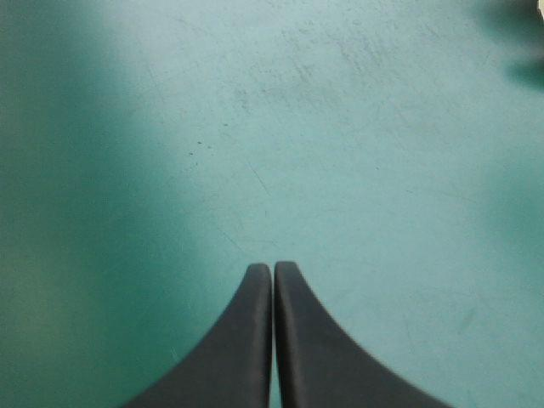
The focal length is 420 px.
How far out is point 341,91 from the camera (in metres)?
0.40

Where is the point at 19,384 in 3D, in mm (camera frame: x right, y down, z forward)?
(-156, 127, 266)

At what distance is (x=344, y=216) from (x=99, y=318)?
0.19 metres

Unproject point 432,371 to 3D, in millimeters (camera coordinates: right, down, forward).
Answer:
(99, 114, 256)

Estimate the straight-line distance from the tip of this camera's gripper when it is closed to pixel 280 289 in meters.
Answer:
0.02

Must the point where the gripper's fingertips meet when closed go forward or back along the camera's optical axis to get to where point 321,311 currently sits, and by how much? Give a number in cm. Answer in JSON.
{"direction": "back", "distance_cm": 3.1}

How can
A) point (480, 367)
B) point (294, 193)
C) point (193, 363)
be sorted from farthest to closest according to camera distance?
point (294, 193), point (480, 367), point (193, 363)

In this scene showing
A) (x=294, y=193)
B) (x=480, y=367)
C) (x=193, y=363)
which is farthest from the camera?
(x=294, y=193)

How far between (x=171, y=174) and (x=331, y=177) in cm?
13.3

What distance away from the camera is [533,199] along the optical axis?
1.051 feet

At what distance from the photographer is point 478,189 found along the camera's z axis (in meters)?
0.33

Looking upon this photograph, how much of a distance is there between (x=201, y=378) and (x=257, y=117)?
330mm

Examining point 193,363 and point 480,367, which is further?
point 480,367

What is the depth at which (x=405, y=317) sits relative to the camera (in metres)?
0.28

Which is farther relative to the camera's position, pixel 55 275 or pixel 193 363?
pixel 55 275

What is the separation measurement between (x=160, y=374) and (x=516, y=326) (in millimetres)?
226

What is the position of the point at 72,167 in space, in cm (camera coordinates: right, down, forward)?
(-16.8, -1.4, 36.3)

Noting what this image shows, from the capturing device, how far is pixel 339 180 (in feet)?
1.11

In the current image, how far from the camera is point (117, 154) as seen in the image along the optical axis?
0.37 meters

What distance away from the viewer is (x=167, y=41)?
0.46 m

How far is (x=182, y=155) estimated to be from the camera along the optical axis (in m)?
0.36

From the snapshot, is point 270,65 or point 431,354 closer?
point 431,354

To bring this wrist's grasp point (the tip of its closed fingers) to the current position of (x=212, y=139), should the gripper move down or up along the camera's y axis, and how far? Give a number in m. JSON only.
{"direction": "up", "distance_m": 0.070}

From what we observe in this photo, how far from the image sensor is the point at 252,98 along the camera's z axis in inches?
15.68

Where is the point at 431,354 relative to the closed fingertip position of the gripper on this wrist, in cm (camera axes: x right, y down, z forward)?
(9.9, 7.5, 14.2)

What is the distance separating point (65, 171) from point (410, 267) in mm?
288

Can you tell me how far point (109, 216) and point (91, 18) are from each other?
10.83 inches
